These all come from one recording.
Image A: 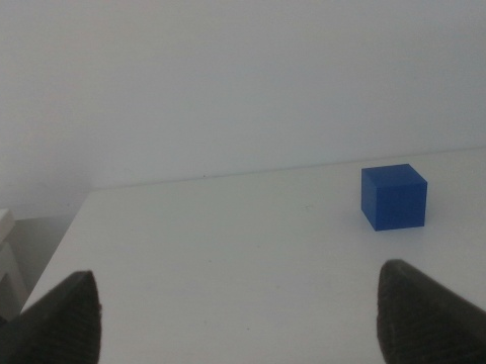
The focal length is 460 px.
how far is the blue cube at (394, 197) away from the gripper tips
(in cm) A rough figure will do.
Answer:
approximately 38 centimeters
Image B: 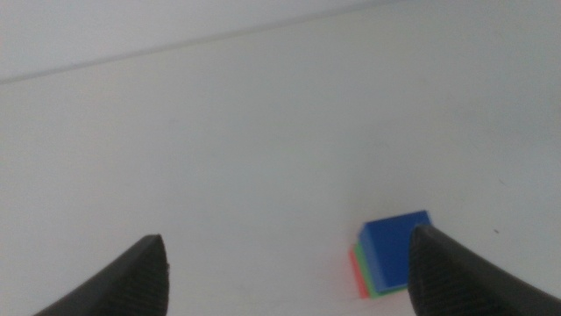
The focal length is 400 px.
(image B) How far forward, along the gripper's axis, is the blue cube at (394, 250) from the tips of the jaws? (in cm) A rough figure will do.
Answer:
approximately 16 centimeters
